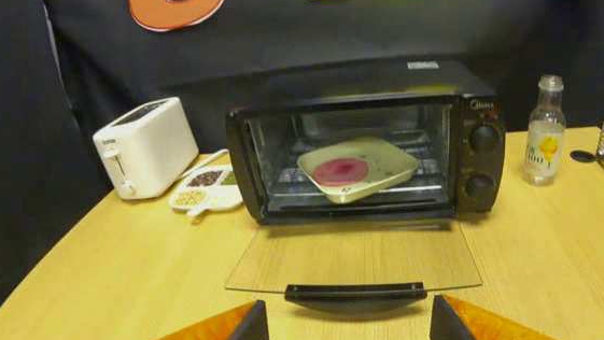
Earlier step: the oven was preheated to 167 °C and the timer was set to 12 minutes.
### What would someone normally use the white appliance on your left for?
It is normally used for toasting slices of bread.

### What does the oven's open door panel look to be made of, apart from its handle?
Clear glass

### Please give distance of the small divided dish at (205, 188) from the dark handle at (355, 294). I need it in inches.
roughly 15.1 inches

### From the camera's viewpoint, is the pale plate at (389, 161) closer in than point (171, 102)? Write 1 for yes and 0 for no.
1

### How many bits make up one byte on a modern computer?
Eight bits

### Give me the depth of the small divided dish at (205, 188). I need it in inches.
Estimated at 23.3 inches.

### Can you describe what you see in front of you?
I see an open black toaster oven with a pale tray and a reddish round item inside, on a wooden surface with a white toaster, a divided dish and a clear bottle nearby.

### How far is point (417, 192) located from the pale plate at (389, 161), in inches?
Roughly 2.6 inches in a straight line.

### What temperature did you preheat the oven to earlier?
167 °C

